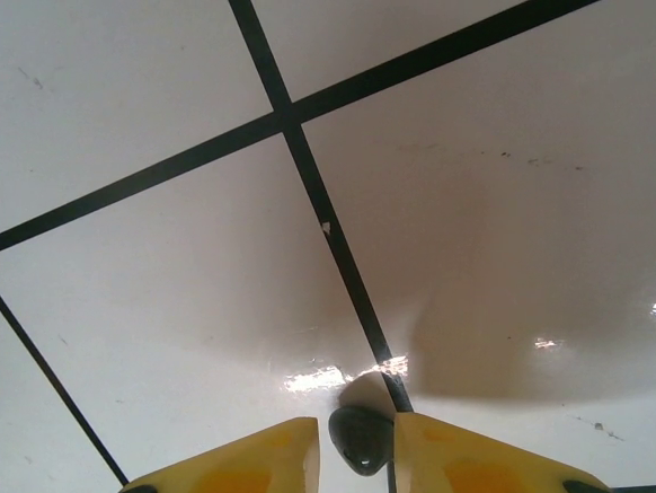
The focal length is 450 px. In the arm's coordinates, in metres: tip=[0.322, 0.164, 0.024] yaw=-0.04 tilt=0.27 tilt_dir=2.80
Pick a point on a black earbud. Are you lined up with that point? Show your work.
Black earbud: at (361, 438)
Spot straight below the gripper: (366, 408)
Gap right in the image ≈ -0.001 m
Gap up in the image ≈ -0.005 m
Image right, in the arm's axes = (cos(yaw), sin(yaw)) = (cos(-0.04), sin(-0.04)) = (0.999, -0.040)
Image up, in the arm's axes = (-sin(yaw), cos(yaw)) = (0.040, 0.999)
Move = gap right * image right + gap up * image up = -0.001 * (0.999, -0.040) + (-0.005) * (0.040, 0.999) = (-0.001, -0.005) m
Target = tip + move = (0.322, 0.164) + (-0.001, -0.005) = (0.321, 0.159) m
Length of the move = sqrt((-0.001)^2 + (-0.005)^2) = 0.005 m
Lined up (within 0.02 m)? 0.005 < 0.02, so yes
